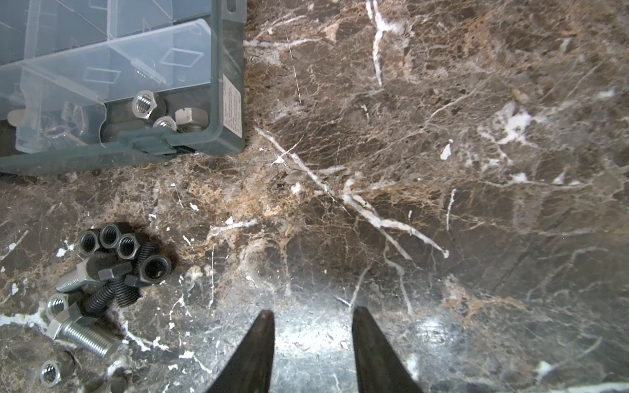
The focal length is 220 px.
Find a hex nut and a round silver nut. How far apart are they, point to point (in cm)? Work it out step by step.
Hex nut: at (147, 104), depth: about 20.1 cm
Round silver nut: at (60, 300), depth: about 19.7 cm
Offset in the image plane: about 18.2 cm
Depth offset = 20.1 - 19.7 = 0.4 cm
Total distance = sqrt(offset in the image plane^2 + depth offset^2) = sqrt(18.2^2 + 0.4^2) = 18.2 cm
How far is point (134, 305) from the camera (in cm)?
19.2
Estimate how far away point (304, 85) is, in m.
0.184
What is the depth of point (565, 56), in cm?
15.2
